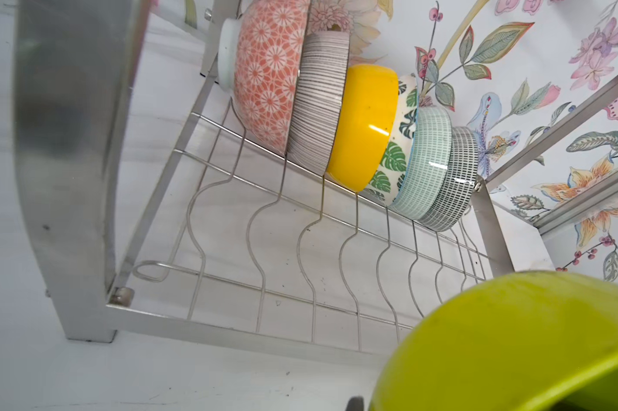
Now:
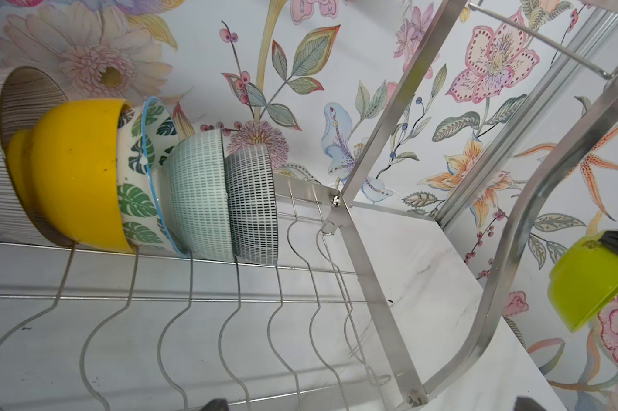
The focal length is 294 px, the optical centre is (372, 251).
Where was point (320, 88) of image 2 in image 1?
[488, 77]
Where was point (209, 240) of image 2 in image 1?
[416, 199]
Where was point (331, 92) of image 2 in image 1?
[495, 83]
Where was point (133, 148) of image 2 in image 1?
[406, 116]
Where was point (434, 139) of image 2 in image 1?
[569, 148]
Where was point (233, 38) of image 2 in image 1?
[438, 17]
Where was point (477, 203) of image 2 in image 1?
[585, 223]
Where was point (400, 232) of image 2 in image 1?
[508, 230]
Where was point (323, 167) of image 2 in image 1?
hidden
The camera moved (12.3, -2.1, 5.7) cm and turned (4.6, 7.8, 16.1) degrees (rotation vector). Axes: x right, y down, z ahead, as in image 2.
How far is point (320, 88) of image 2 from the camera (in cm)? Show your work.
Same point in image 1: (488, 77)
Lens distortion: small, but non-square pixels can throw off triangulation
Depth ~ 43.7 cm
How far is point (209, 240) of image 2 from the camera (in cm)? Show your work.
Same point in image 1: (416, 199)
Lens distortion: small
Corrected for the turn = (416, 199) rotated by (-4.6, -7.8, -16.1) degrees = (363, 219)
Parallax in x = 363 - 209 = 154 px
Pixels from centre = 363 - 372 = -9 px
Depth = (focal length * move right - pixels from centre * move ahead) / parallax = (294 * 12.3 - (-9) * 5.7) / 154 = (3616.2 - (-51.3)) / 154 = 3667.5 / 154 = 23.8 cm
